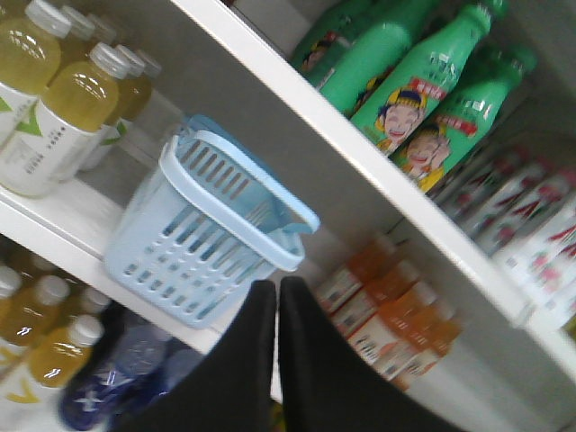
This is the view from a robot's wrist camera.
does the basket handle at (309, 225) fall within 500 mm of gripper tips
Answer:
Yep.
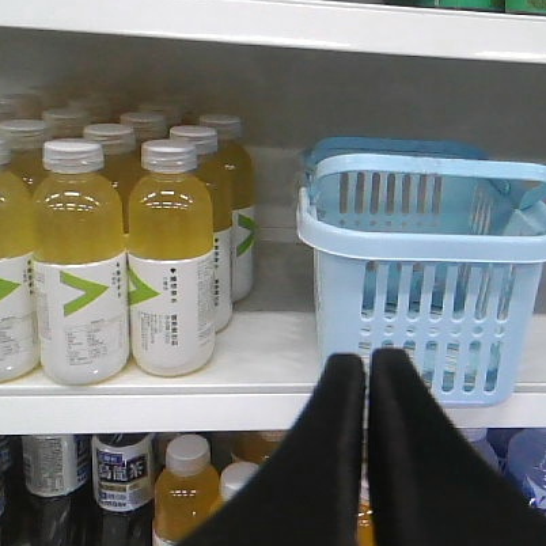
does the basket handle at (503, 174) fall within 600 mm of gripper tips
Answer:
Yep.
